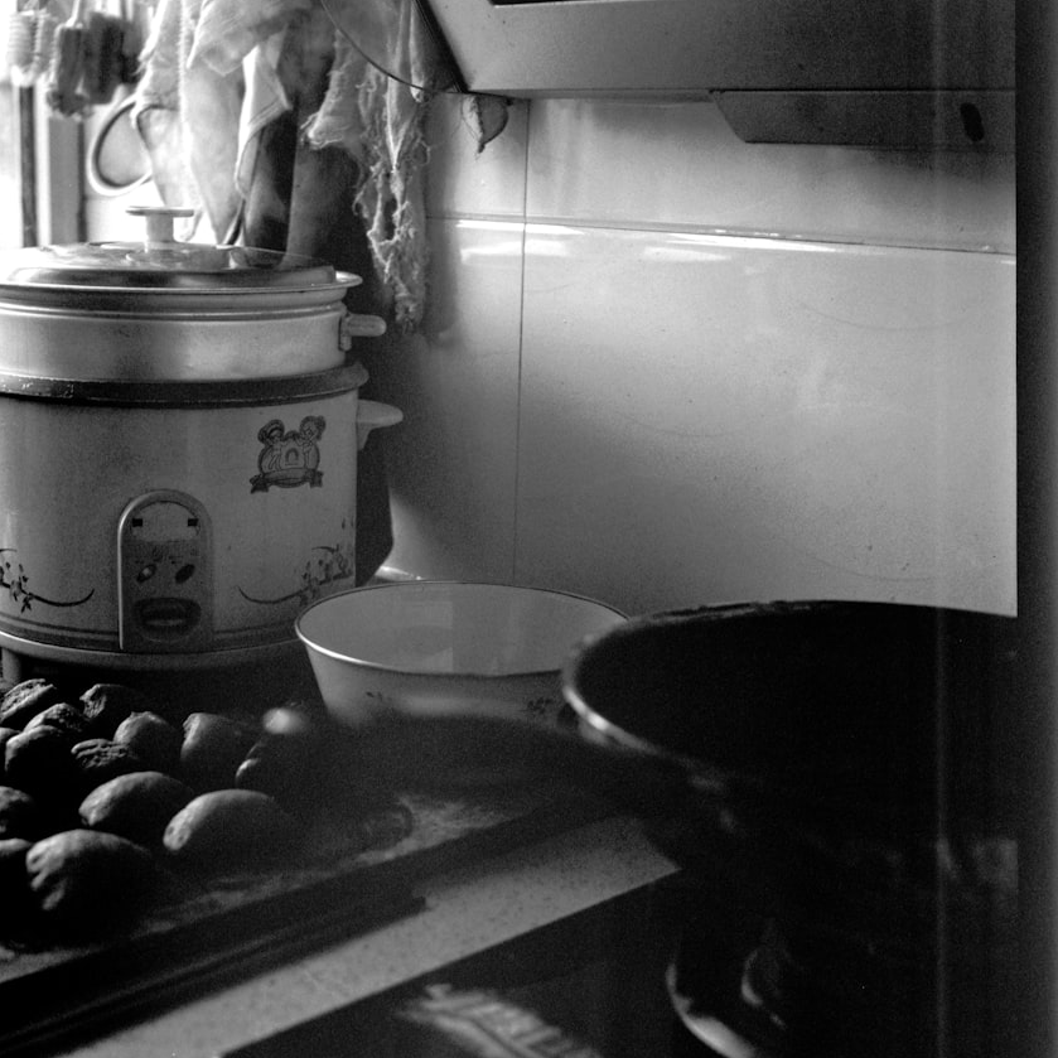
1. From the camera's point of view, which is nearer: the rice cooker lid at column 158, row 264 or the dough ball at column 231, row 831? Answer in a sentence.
The rice cooker lid at column 158, row 264 and the dough ball at column 231, row 831 differ in depth, and the closer of them is the dough ball.
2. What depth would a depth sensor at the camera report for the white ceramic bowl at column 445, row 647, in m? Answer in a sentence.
The range from the camera to the white ceramic bowl at column 445, row 647 is 1.52 m.
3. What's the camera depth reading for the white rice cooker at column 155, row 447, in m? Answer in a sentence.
In this image, the depth of the white rice cooker at column 155, row 447 is roughly 1.47 m.
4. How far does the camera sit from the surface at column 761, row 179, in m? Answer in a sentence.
From the lens, the surface at column 761, row 179 is about 1.48 m away.
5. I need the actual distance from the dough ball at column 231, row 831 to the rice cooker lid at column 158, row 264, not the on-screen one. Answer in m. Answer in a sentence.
As the crow flies, the dough ball at column 231, row 831 to the rice cooker lid at column 158, row 264 is 0.44 m.
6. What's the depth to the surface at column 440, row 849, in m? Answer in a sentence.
The camera sees the surface at column 440, row 849 at a depth of 1.30 m.
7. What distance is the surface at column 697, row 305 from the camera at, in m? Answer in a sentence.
The distance from the camera to the surface at column 697, row 305 is 1.54 m.
